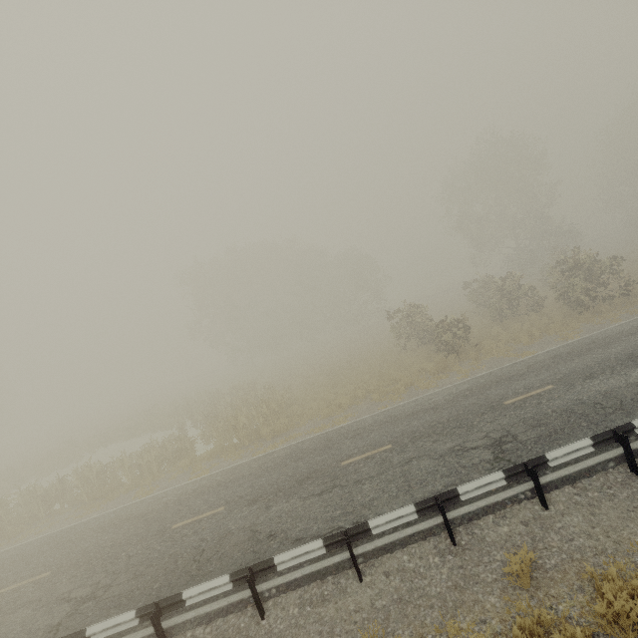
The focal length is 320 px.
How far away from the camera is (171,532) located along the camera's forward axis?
33.0 feet

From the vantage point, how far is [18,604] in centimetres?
914

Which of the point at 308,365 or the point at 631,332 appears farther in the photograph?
the point at 308,365

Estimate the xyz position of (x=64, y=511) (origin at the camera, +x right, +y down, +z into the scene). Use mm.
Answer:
(-12769, 9670, 15992)

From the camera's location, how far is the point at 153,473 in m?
16.8

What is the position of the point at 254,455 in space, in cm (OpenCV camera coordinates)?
(-292, 618, 1448)

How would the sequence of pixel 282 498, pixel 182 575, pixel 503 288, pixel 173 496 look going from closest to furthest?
1. pixel 182 575
2. pixel 282 498
3. pixel 173 496
4. pixel 503 288

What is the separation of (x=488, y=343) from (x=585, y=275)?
7172 mm

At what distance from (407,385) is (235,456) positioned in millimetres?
9283

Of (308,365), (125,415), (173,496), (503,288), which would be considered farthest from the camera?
(125,415)

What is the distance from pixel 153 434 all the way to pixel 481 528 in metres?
29.4

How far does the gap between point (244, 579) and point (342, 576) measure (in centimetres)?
201

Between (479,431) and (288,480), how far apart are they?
6321 millimetres

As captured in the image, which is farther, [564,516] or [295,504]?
[295,504]

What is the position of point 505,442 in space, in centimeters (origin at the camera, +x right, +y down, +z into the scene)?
(512, 337, 874)

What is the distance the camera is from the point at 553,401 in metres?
9.87

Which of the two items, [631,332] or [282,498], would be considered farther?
[631,332]

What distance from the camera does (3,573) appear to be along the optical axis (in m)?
11.3

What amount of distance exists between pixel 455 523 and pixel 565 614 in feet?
7.48

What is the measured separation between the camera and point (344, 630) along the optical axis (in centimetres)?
554
